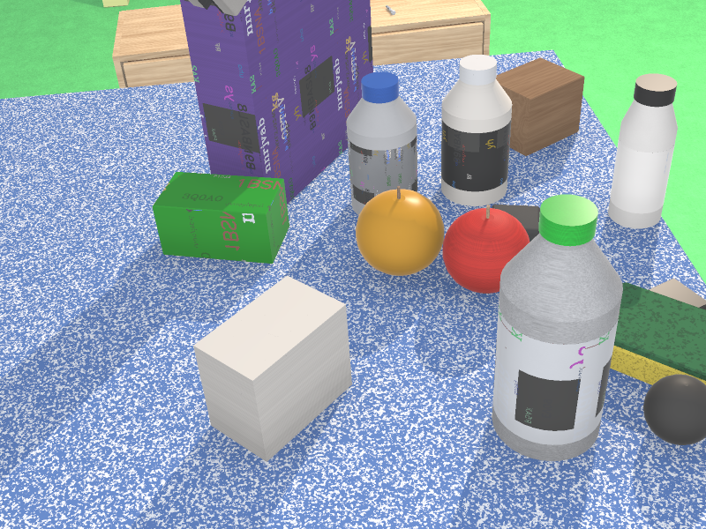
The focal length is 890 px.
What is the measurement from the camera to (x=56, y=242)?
75.8 centimetres

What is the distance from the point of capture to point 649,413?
0.536 m

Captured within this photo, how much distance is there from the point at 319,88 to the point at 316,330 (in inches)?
12.05

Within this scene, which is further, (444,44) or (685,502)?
(444,44)

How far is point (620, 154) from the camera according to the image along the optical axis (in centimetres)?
70.2

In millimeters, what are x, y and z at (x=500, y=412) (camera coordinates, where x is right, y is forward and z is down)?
(91, 545, 91)

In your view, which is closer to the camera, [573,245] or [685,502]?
[573,245]

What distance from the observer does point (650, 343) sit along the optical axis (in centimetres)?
57.9

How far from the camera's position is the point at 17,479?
1.817 ft

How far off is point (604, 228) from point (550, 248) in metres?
0.276

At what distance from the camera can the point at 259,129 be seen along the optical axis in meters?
0.712

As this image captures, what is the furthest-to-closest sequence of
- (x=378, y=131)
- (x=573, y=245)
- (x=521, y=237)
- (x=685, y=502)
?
(x=378, y=131) > (x=521, y=237) > (x=685, y=502) > (x=573, y=245)

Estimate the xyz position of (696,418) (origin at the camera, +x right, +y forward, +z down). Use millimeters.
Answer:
(202, 520, 90)

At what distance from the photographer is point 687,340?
1.899 ft

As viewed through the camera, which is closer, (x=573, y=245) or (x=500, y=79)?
(x=573, y=245)

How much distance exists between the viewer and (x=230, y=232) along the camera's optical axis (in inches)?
27.73

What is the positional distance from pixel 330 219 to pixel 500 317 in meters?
0.282

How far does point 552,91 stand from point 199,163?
1.106ft

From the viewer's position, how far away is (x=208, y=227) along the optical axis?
0.706 meters

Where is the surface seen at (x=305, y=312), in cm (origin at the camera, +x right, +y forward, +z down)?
(-3.0, 55.6, 3.0)

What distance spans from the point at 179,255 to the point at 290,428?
22.7cm

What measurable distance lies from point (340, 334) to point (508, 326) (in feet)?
0.387

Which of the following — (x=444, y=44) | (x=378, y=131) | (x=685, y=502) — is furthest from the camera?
(x=444, y=44)
